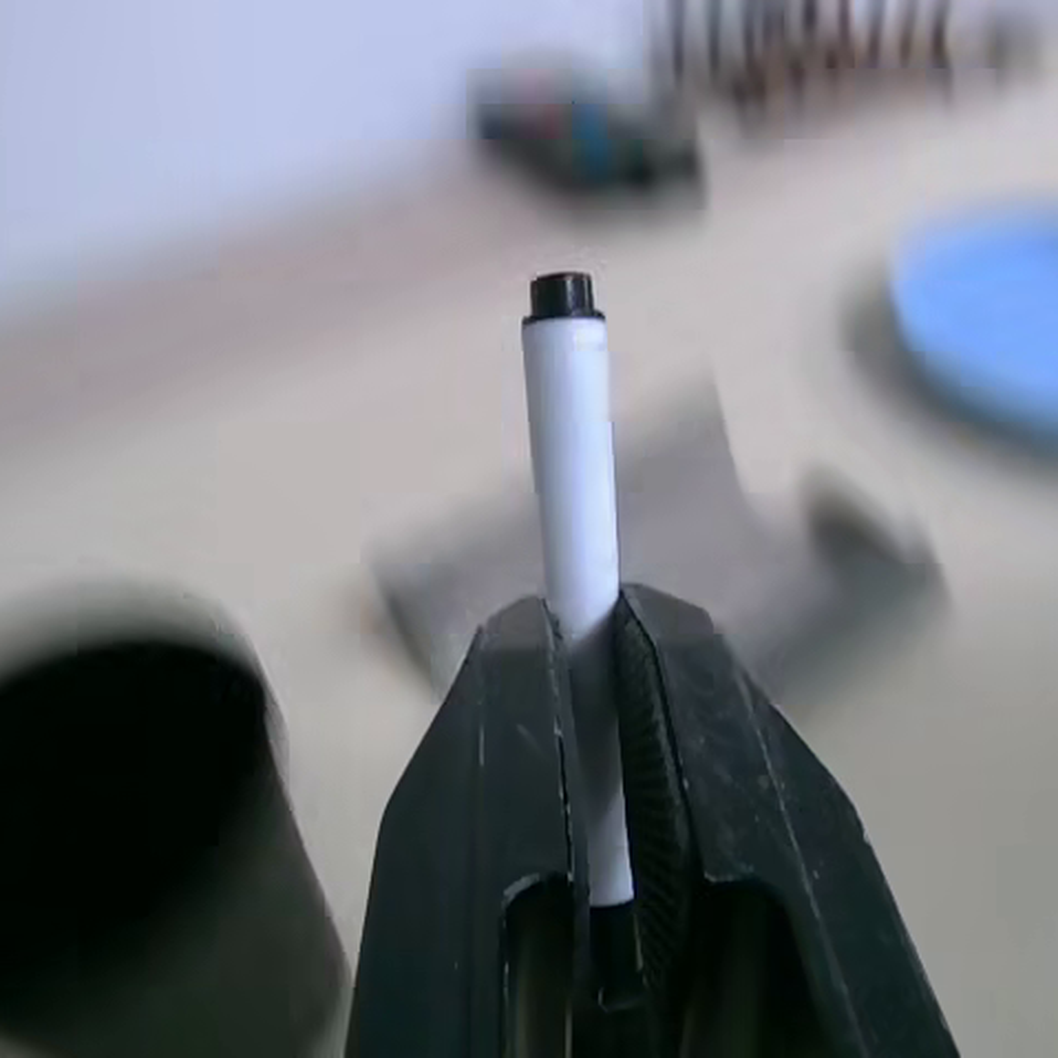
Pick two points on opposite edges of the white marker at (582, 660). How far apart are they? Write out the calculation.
Actual size ≈ 6.7 cm
Edge pixels: (561, 274), (596, 907)
Size in the image = √((596 - 561)² + (907 - 274)²) = 634 px
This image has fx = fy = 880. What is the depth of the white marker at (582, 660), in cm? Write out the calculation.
Depth = focal length · actual size / size in the image = 880 · 6.7 / 634 = 9.3 cm
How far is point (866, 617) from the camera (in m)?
0.300
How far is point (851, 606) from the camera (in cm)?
30.2
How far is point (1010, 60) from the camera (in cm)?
66.2
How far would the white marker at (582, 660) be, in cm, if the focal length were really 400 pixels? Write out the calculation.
Depth = focal length · actual size / size in the image = 400 · 6.7 / 634 = 4.2 cm
